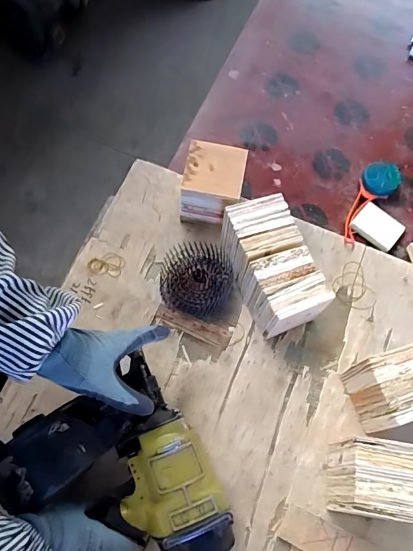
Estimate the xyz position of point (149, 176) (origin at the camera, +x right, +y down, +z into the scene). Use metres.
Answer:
(-0.105, -0.161, 0.743)

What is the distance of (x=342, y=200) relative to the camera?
30.05 inches

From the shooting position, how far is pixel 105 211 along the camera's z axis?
729 mm

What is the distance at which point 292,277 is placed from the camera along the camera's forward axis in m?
0.567

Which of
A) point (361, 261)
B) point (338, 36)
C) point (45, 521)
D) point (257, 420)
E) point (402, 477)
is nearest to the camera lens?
point (45, 521)

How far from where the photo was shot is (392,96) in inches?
35.03

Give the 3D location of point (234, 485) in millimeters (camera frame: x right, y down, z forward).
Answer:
(38, 297, 505)

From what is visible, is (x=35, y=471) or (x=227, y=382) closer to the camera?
(x=35, y=471)

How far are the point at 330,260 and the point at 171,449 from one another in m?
0.418

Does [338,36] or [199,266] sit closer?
[199,266]

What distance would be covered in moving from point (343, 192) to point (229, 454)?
51.3cm

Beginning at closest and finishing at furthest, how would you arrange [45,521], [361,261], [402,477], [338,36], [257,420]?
1. [45,521]
2. [402,477]
3. [257,420]
4. [361,261]
5. [338,36]

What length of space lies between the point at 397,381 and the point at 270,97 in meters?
0.615

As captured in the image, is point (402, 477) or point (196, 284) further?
point (196, 284)

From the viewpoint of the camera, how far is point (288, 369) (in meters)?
0.591

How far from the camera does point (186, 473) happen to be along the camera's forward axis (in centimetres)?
41.9

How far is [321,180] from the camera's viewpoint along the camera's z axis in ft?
2.552

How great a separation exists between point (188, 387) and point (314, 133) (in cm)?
54.7

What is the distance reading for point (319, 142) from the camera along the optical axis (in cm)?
81.2

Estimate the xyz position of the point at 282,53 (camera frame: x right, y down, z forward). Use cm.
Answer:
(15.7, -45.1, 94.8)

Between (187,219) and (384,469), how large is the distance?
0.477m

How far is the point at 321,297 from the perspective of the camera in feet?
1.807

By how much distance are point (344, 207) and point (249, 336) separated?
311 millimetres
